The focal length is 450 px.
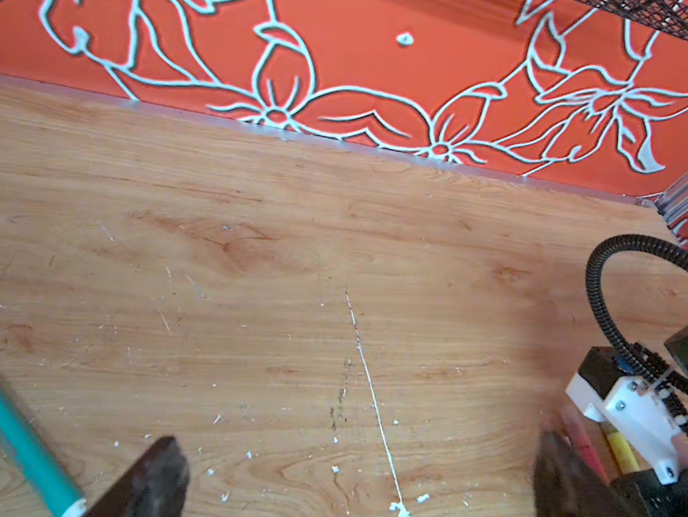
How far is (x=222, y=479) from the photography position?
324 mm

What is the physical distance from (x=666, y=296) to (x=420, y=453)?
0.444 metres

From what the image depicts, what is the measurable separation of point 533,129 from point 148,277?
516mm

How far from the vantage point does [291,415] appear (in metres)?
0.360

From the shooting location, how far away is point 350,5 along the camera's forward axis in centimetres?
44.0

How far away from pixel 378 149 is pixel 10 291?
1.383 feet

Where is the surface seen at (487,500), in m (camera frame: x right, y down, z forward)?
(0.115, 0.177, 0.377)

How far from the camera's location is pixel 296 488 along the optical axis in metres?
0.336

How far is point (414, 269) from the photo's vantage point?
18.92 inches

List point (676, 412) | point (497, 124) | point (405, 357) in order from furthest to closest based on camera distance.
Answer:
1. point (497, 124)
2. point (405, 357)
3. point (676, 412)

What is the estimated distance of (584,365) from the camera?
367 mm

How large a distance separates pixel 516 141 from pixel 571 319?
0.796 feet

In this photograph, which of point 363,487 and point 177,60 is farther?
point 177,60

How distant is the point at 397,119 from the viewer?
0.565m

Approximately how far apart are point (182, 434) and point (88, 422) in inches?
2.39

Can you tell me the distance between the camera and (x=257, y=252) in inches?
16.76

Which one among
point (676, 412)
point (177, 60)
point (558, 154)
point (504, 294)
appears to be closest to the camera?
point (676, 412)

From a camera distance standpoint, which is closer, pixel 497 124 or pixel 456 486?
pixel 456 486

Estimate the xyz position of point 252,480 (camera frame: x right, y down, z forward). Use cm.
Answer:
(-6.2, 14.1, 32.9)

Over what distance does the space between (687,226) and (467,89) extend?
1.669ft

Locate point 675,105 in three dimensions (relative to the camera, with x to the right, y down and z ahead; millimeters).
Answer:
(469, -203, 601)

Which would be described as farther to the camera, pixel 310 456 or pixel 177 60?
pixel 177 60

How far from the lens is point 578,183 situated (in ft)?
2.318
